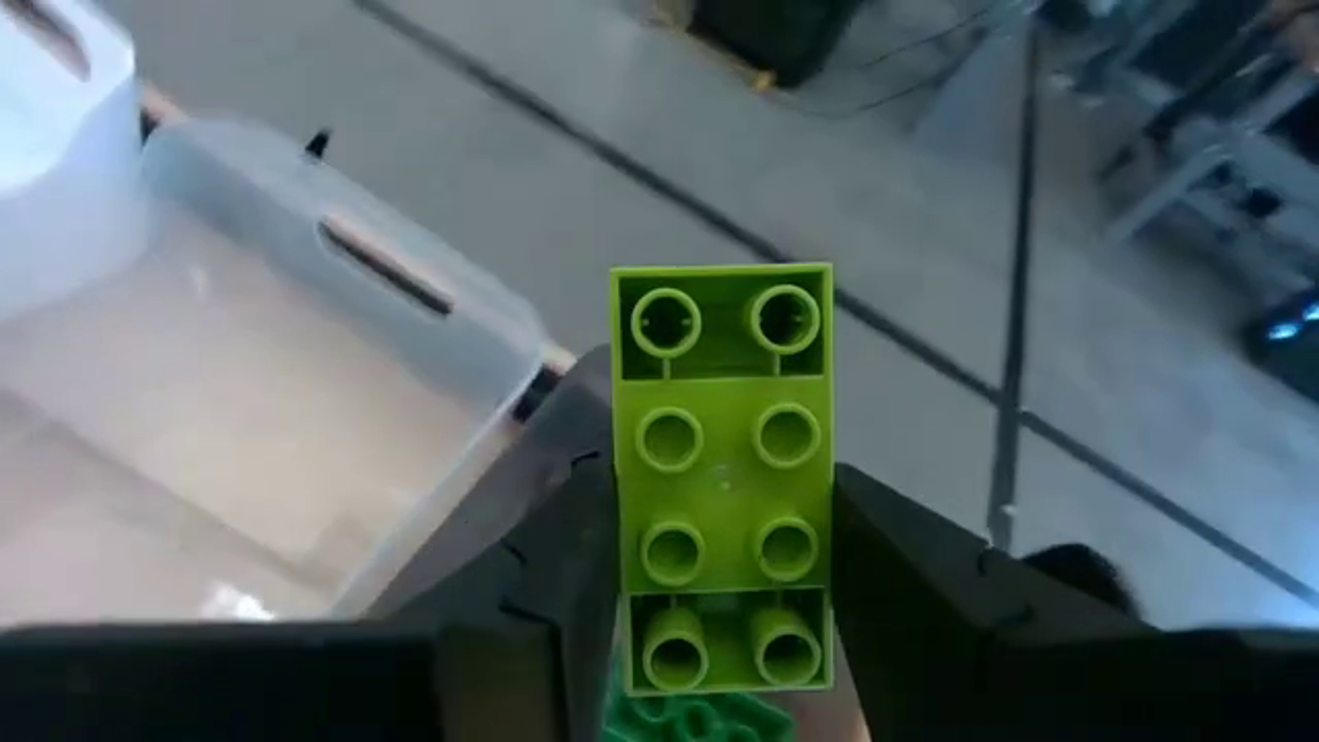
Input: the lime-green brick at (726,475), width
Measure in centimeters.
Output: around 3.1 cm
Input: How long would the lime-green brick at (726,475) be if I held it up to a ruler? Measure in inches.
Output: around 2.4 in
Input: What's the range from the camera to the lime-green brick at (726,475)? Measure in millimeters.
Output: around 96 mm
